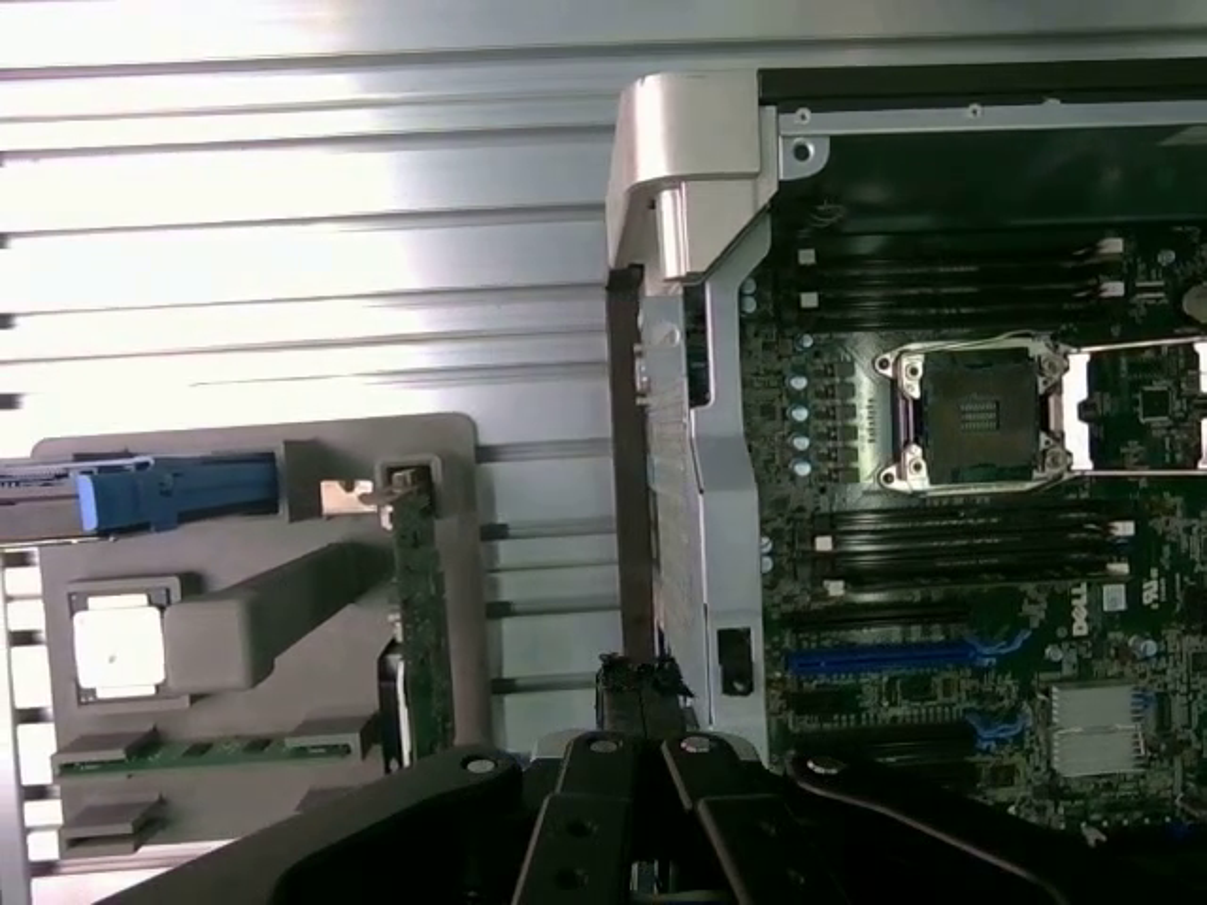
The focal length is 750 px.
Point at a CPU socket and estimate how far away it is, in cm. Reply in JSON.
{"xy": [974, 400], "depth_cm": 36.2}
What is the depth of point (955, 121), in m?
0.21
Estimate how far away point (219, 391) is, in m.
0.37
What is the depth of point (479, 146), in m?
0.37
